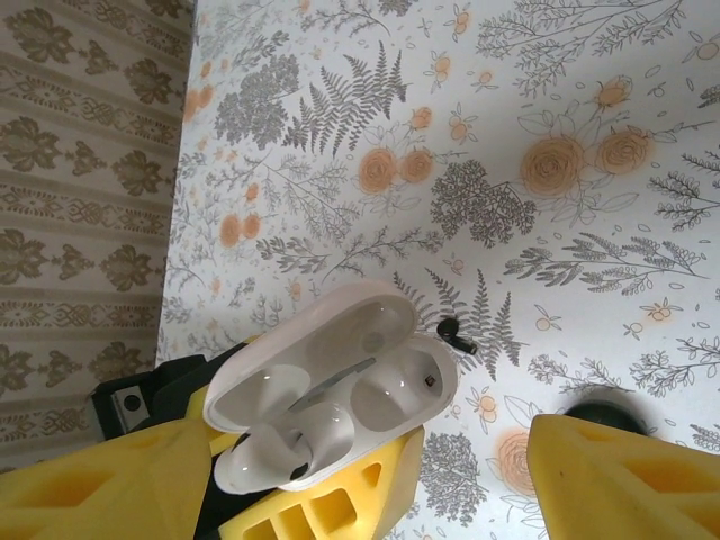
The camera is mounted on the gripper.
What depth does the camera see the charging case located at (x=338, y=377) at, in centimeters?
11.3 cm from the camera.
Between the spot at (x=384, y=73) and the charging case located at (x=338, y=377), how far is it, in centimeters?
It comes to 34.3 cm.
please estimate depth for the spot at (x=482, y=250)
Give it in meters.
0.315 m, roughly.
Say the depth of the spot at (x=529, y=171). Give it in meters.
It's 0.298 m away.
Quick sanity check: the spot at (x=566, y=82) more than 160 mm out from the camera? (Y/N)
Y
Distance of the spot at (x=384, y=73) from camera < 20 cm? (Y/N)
N
